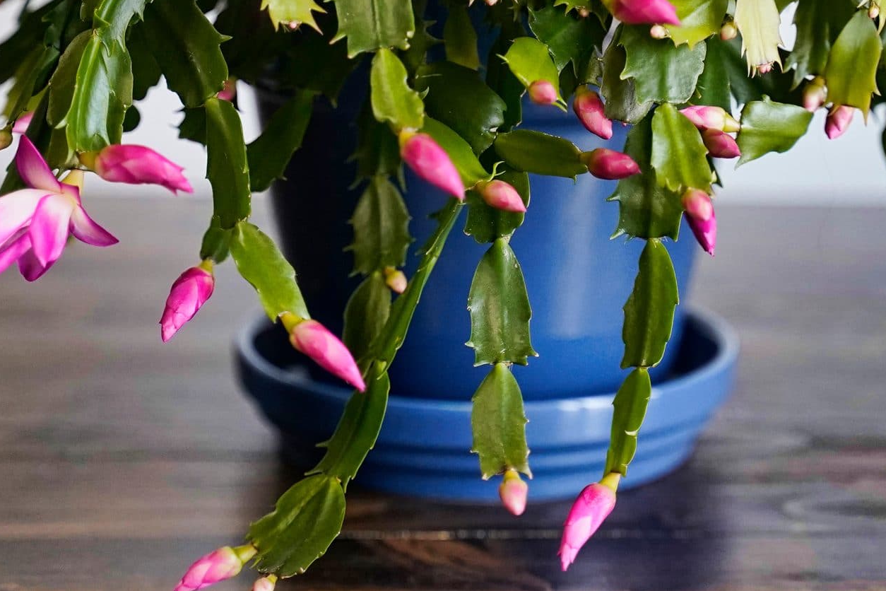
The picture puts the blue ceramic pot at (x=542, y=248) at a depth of 55.2 centimeters.
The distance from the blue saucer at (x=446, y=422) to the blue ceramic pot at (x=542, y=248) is 5.9 centimeters.
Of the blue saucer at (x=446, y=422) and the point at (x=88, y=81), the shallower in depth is the point at (x=88, y=81).
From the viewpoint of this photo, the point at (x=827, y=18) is 49.5 centimeters away.
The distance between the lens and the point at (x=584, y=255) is 55.7 centimeters.
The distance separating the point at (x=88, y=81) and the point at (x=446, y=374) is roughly 18.3 centimeters.
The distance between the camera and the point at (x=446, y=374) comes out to 56.6 centimeters.
